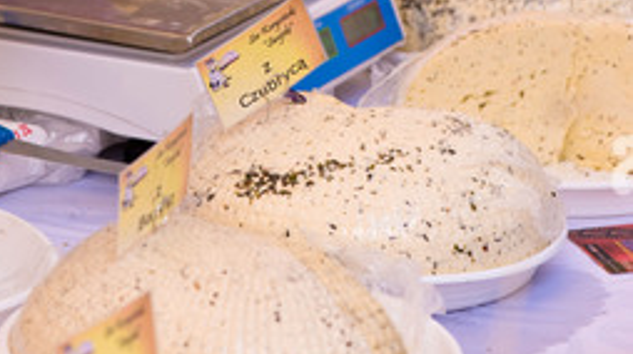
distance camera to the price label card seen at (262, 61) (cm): 156
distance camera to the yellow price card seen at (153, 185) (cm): 139
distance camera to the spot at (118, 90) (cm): 164
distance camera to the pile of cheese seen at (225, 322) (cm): 130
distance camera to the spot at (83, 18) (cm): 167
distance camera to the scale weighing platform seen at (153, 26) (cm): 165
